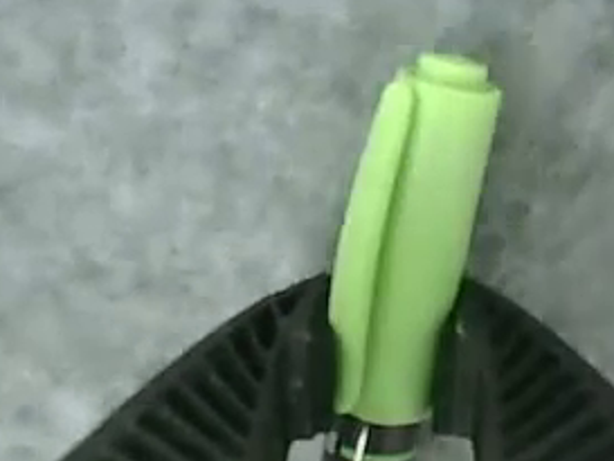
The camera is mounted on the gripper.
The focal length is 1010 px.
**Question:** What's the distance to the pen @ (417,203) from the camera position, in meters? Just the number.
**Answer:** 0.104

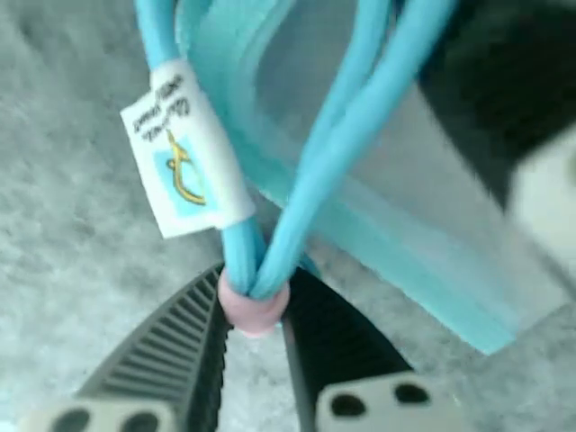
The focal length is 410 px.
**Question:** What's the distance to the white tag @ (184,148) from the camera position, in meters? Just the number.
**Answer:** 0.086

